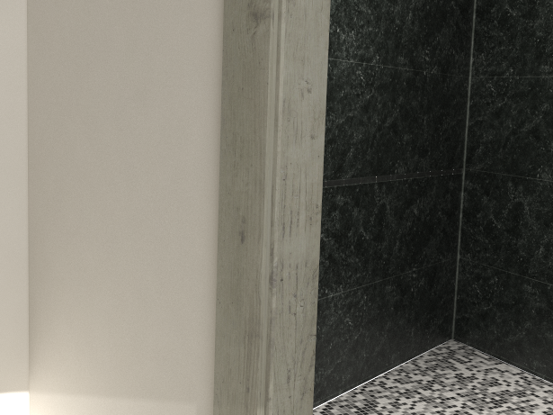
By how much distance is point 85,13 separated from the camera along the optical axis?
2052 millimetres

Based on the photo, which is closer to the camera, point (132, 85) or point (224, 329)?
point (224, 329)

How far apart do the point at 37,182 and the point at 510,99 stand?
9.53ft

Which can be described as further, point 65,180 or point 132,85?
point 65,180

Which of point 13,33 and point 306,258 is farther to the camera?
point 13,33

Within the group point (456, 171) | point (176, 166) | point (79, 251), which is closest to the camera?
point (176, 166)

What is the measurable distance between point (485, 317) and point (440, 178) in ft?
2.87

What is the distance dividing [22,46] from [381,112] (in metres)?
2.03

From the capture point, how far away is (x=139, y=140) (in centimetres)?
190

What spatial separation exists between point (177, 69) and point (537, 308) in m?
3.05

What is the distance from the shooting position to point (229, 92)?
1.62 meters

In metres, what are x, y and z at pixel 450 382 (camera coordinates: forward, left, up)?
(4.10, -0.92, -0.92)

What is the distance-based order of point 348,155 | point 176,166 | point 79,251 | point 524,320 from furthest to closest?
point 524,320
point 348,155
point 79,251
point 176,166

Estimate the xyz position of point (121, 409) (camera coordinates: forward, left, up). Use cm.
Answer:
(204, 39, -51)

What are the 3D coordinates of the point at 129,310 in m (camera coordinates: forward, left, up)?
(1.98, 0.36, -0.25)

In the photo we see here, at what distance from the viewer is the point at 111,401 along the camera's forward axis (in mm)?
2078

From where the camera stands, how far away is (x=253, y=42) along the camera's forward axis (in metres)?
1.55

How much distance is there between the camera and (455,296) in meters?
4.85

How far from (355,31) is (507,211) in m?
1.48

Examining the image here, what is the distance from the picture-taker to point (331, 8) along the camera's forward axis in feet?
11.4

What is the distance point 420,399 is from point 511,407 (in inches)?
17.4

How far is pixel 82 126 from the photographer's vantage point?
210 cm

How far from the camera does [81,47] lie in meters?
2.08
